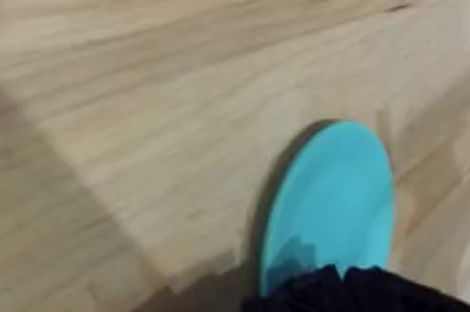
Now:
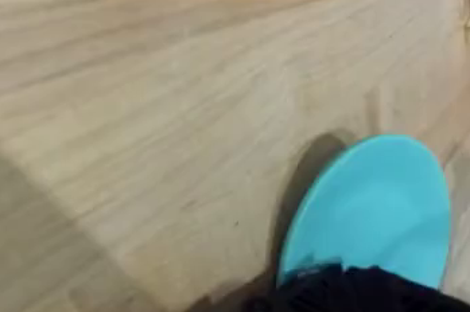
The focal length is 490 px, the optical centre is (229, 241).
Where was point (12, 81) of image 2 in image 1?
[47, 109]
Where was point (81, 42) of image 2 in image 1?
[106, 75]
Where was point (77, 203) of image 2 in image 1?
[96, 210]
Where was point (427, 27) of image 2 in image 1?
[447, 46]
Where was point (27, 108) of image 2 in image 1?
[58, 131]
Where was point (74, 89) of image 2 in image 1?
[99, 115]
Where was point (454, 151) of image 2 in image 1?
out of view
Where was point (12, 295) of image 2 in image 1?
[39, 283]
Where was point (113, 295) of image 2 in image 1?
[124, 288]
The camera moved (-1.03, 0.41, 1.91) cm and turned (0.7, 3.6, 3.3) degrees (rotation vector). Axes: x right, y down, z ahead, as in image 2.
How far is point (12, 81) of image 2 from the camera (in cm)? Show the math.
Match in image 1: (47, 109)
Lens distortion: small
Without the rotation = (47, 109) rotated by (-0.7, -3.6, -3.3) degrees = (4, 124)
Shift in y = 124 - 81 = 43 px
Pixels from centre = 124 - 241 = -117 px
Depth = (focal length * move down - pixels from centre * move ahead) / shift = (490 * 0.41 - (-117) * 1.91) / 43 = (200.9 - (-223.47)) / 43 = 424.37 / 43 = 9.9 cm
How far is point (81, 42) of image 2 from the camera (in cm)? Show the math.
Match in image 1: (106, 75)
Lens distortion: small
Without the rotation = (106, 75) rotated by (-0.7, -3.6, -3.3) degrees = (64, 87)
Shift in y = 87 - 42 = 45 px
Pixels from centre = 87 - 241 = -154 px
Depth = (focal length * move down - pixels from centre * move ahead) / shift = (490 * 0.41 - (-154) * 1.91) / 45 = (200.9 - (-294.14)) / 45 = 495.04 / 45 = 11.0 cm
